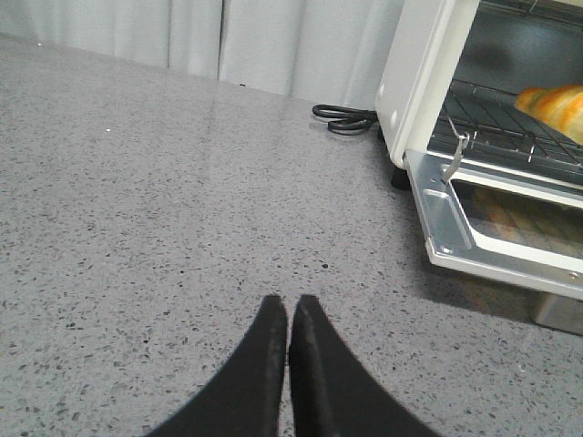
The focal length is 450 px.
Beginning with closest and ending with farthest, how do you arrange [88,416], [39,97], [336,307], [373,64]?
[88,416] < [336,307] < [39,97] < [373,64]

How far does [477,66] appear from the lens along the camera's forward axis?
56.7 centimetres

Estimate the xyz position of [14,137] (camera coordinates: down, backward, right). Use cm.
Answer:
(-4.9, -35.5, -21.8)

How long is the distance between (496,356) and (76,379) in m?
0.20

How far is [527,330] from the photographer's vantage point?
10.30 inches

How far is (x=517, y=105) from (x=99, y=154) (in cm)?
37.6

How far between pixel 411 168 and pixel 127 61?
18.12 inches

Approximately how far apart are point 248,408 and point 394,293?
215 mm

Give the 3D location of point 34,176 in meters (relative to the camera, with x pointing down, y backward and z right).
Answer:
(-0.016, -0.310, -0.176)

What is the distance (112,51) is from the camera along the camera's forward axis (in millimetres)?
638

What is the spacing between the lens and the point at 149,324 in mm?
210

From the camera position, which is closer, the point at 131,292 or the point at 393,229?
the point at 131,292

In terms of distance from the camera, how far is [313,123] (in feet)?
1.81

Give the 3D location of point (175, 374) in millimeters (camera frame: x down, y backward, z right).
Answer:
(73, -189, -49)

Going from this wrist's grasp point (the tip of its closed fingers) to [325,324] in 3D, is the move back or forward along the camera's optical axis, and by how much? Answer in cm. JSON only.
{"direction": "back", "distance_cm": 2.1}

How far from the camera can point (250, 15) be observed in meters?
0.60

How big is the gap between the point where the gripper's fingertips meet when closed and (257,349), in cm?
3.3

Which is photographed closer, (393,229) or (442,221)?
(442,221)

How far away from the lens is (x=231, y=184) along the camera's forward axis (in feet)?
1.17

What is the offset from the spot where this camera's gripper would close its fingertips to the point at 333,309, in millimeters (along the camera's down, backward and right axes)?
(27, -128, 23)

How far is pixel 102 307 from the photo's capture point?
0.703ft

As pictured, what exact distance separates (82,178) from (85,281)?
0.12 m

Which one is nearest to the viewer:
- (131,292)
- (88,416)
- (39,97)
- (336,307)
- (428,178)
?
(88,416)

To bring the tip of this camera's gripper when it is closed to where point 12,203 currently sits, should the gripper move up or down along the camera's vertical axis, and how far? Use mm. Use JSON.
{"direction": "up", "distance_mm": 31}

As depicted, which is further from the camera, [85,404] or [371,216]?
[371,216]

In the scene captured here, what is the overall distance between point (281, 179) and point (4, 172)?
7.88 inches

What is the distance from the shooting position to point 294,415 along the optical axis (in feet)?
0.33
